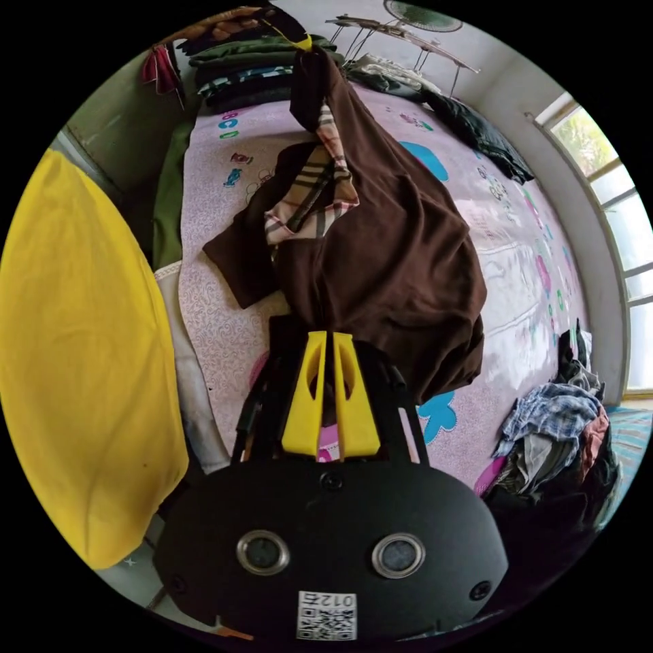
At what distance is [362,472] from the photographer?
4.6 centimetres

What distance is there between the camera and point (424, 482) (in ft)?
0.136

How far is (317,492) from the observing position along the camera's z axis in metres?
0.041

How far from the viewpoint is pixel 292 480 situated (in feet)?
0.143
